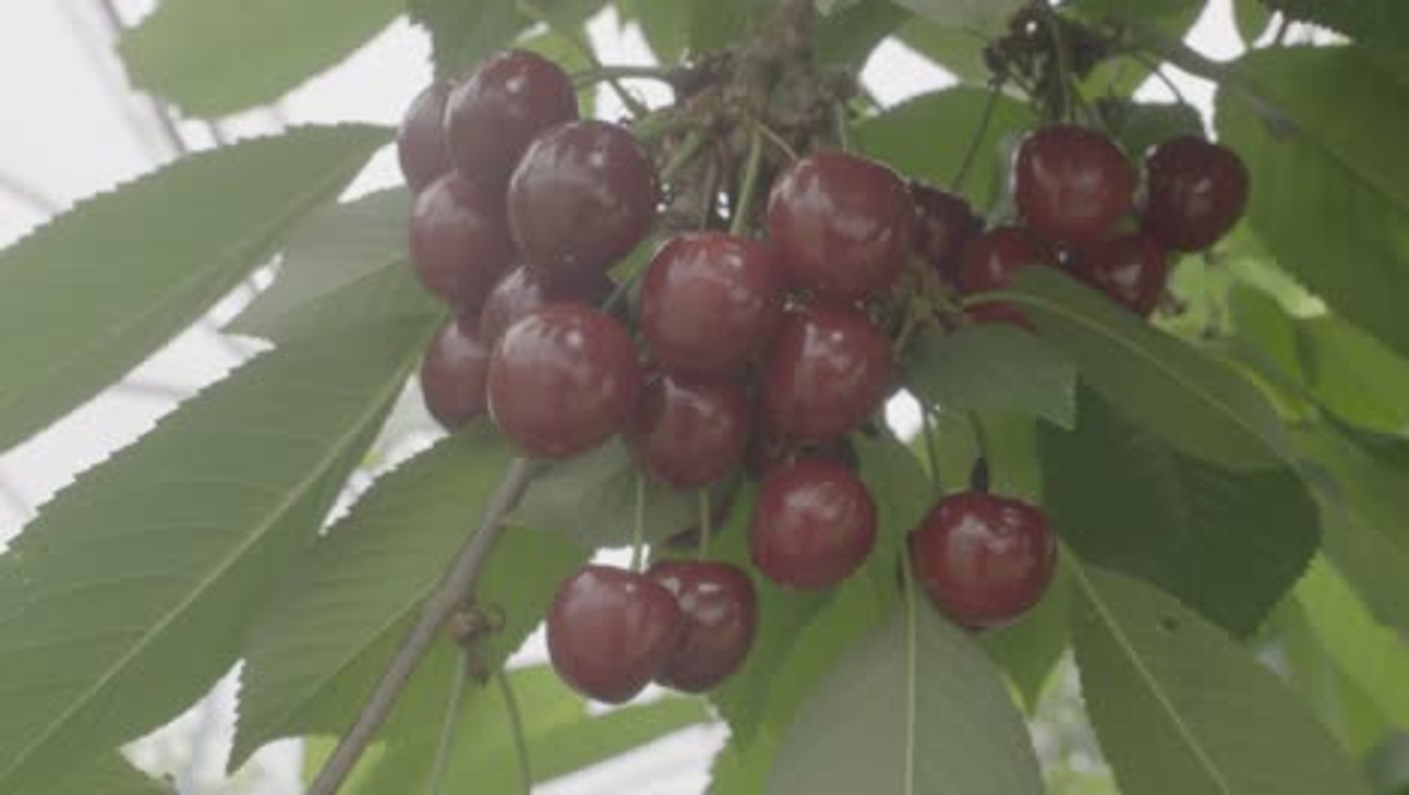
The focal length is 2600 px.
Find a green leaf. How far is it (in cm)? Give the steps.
Pixel: (386, 591)
Opposite edges: (233, 754), (510, 456)
Apparent span = √((510 - 233)² + (754 - 456)²) = 407 px
Physical span ≈ 6.9 cm
Depth = focal length × physical span / apparent span = 2600 × 6.9 / 407 = 44.1 cm
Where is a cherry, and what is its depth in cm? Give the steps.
Pixel: (582, 200)
Opposite edges: (540, 269), (624, 127)
Apparent span = √((624 - 540)² + (269 - 127)²) = 165 px
Physical span ≈ 2.5 cm
Depth = focal length × physical span / apparent span = 2600 × 2.5 / 165 = 39.4 cm
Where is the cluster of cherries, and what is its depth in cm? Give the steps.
Pixel: (736, 347)
Opposite edges: (423, 281), (1145, 311)
Apparent span = √((1145 - 423)² + (311 - 281)²) = 723 px
Physical span ≈ 11.2 cm
Depth = focal length × physical span / apparent span = 2600 × 11.2 / 723 = 40.3 cm
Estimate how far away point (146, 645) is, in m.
0.421
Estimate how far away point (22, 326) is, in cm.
44.6
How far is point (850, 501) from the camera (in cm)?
40.5
